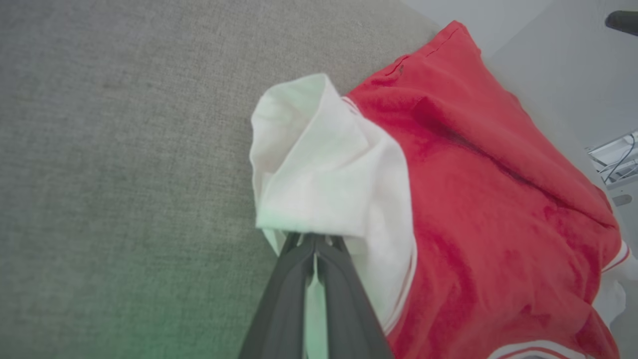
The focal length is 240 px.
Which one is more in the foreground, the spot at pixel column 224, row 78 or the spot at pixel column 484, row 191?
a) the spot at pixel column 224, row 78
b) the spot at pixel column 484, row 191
a
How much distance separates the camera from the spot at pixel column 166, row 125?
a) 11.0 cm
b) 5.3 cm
a
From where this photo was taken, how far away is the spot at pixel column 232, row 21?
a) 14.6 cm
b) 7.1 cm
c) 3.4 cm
a
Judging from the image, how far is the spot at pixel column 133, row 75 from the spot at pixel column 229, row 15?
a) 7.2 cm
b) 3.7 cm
a
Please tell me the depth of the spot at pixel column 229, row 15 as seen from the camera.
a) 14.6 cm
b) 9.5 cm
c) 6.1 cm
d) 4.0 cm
a
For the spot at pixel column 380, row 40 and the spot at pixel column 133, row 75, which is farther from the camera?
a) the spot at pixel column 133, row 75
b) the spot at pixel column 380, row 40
b
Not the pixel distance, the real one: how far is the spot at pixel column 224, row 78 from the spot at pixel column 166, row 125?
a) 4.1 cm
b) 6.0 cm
a
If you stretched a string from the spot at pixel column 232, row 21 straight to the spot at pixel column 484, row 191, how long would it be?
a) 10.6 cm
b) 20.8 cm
b
